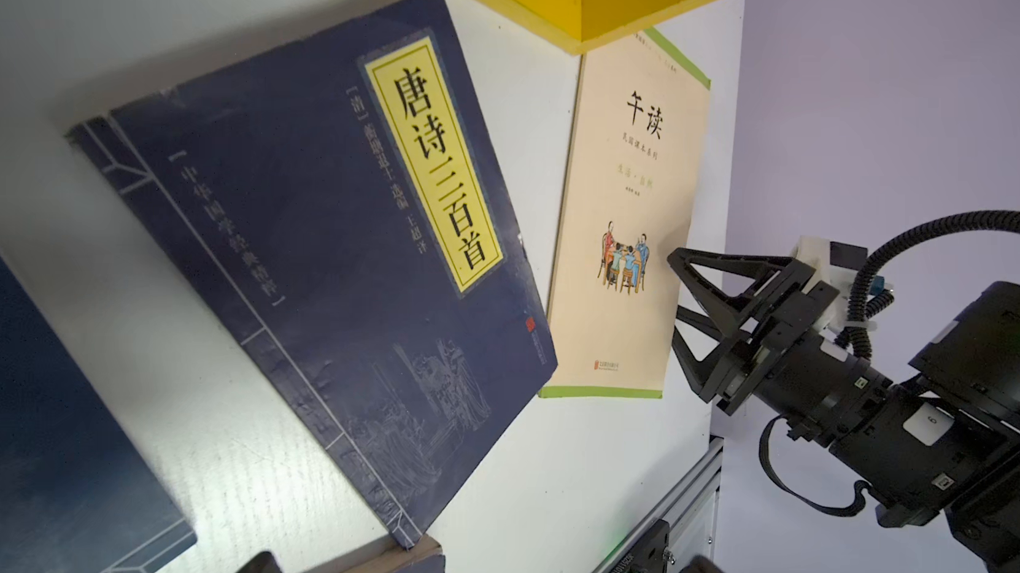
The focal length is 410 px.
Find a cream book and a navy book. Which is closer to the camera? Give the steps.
Cream book: pixel (640, 124), depth ≈ 31.2 cm
Navy book: pixel (309, 176), depth ≈ 14.1 cm
Compare the depths: 14.1 < 31.2
Closer to the camera: navy book
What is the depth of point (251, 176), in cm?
13.0
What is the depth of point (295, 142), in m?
0.137
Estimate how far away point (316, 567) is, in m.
0.168
